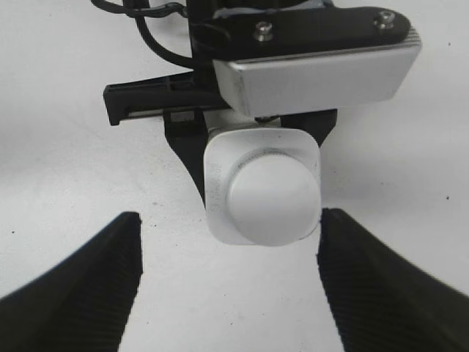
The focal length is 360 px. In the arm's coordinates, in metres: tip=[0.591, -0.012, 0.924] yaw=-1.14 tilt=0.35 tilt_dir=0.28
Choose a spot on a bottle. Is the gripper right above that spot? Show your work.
Bottle: at (217, 183)
Spot straight below the gripper: (226, 215)
Offset right in the image ≈ -0.003 m
Offset up in the image ≈ 0.011 m
Image right, in the arm's axes = (cos(yaw), sin(yaw)) = (cos(-1.14), sin(-1.14)) = (0.418, -0.909)
Image up, in the arm's axes = (-sin(yaw), cos(yaw)) = (0.909, 0.418)
Move = offset right · image right + offset up · image up = -0.003 · (0.418, -0.909) + 0.011 · (0.909, 0.418) = (0.009, 0.007) m
Target = tip + move = (0.591, -0.012) + (0.009, 0.007) = (0.600, -0.005) m
Length of the move = √(0.009² + 0.007²) = 0.011 m
Lined up (within 0.02 m)? 0.011 < 0.02, so yes
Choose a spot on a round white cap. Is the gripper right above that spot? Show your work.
Round white cap: at (272, 198)
Spot straight below the gripper: (226, 215)
Offset right in the image ≈ 0.020 m
Offset up in the image ≈ 0.007 m
Image right, in the arm's axes = (cos(yaw), sin(yaw)) = (cos(-1.14), sin(-1.14)) = (0.418, -0.909)
Image up, in the arm's axes = (-sin(yaw), cos(yaw)) = (0.909, 0.418)
Move = offset right · image right + offset up · image up = 0.020 · (0.418, -0.909) + 0.007 · (0.909, 0.418) = (0.015, -0.015) m
Target = tip + move = (0.591, -0.012) + (0.015, -0.015) = (0.606, -0.027) m
Length of the move = √(0.015² + (-0.015)²) = 0.021 m
Lined up (within 0.02 m)? 0.021 ≥ 0.02, so no
